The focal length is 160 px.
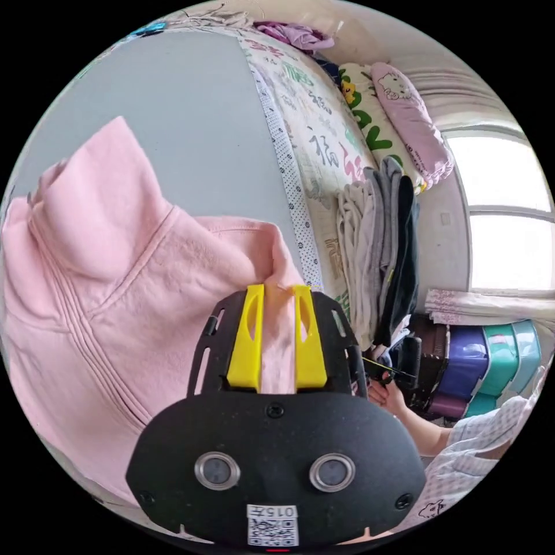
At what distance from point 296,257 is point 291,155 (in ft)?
0.57

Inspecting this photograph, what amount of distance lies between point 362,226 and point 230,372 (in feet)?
0.95

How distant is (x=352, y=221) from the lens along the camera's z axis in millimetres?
263

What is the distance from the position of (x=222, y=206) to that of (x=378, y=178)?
259mm

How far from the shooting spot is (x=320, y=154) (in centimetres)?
26.9

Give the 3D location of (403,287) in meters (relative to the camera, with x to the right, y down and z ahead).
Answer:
(0.264, 0.007, 0.287)

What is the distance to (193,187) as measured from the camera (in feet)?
0.45

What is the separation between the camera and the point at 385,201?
0.22 meters

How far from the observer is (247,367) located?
6.6 centimetres

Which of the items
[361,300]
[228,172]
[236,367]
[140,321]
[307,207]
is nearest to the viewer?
[236,367]

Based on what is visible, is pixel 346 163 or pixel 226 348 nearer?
pixel 226 348

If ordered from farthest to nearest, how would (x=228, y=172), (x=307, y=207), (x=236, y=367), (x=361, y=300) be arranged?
(x=361, y=300), (x=307, y=207), (x=228, y=172), (x=236, y=367)

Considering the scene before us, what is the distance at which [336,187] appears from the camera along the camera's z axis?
11.55 inches

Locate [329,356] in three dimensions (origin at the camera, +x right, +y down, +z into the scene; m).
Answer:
(0.024, 0.035, 0.070)

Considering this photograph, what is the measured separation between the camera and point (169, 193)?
0.12m

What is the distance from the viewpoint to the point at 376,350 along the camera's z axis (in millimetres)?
306

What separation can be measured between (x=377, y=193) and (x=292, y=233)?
0.553 ft

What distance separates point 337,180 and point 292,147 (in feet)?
0.43

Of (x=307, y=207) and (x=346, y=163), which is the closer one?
(x=307, y=207)

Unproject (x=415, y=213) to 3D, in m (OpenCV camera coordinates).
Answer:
(0.279, -0.143, 0.243)

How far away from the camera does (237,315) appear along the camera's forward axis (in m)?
0.09

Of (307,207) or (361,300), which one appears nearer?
(307,207)
